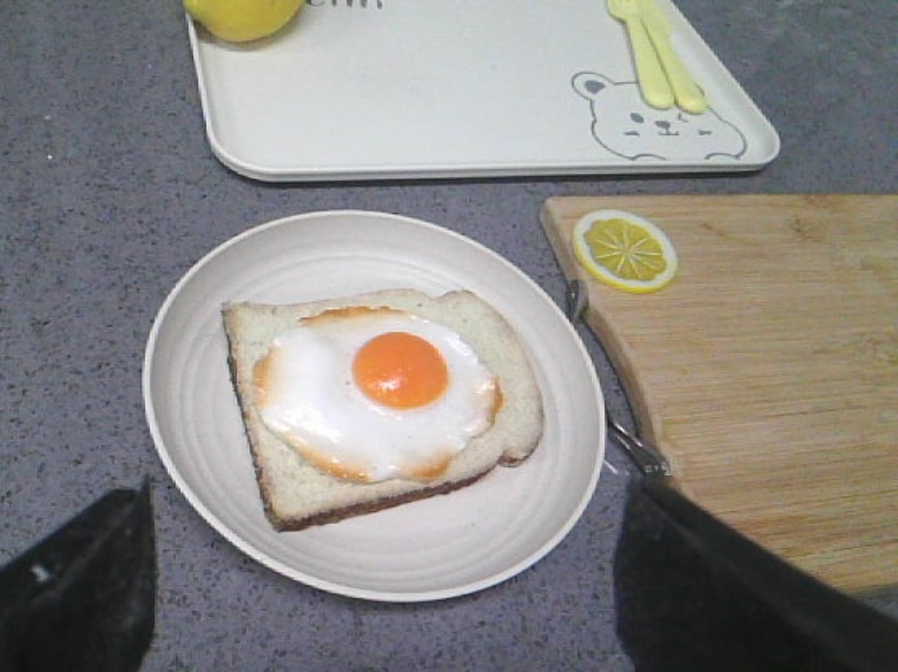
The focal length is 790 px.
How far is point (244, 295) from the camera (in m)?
0.369
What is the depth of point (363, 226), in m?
0.394
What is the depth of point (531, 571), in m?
0.325
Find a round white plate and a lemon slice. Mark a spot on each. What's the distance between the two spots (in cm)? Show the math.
Round white plate: pixel (455, 543), depth ≈ 32.0 cm
Lemon slice: pixel (619, 245), depth ≈ 43.1 cm
Difference in the image plane ≈ 16.8 cm
Depth difference = 43.1 - 32.0 = 11.1 cm
Distance = sqrt(difference in the image plane^2 + depth difference^2) = sqrt(16.8^2 + 11.1^2) = 20.1 cm
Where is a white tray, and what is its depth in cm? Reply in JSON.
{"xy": [373, 89], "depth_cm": 50.1}
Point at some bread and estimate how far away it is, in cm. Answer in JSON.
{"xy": [302, 495], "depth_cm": 30.7}
